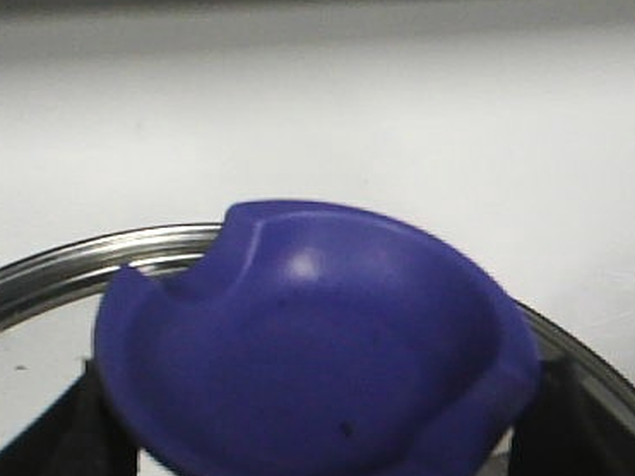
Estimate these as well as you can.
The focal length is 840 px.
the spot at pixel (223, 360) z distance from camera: 12.0 cm.
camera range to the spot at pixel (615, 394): 18.0 cm.
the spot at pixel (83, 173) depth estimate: 35.3 cm.
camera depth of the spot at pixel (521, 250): 44.5 cm.
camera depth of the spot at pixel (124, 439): 10.8 cm.
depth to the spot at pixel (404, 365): 12.4 cm.
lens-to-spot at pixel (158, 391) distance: 10.9 cm.
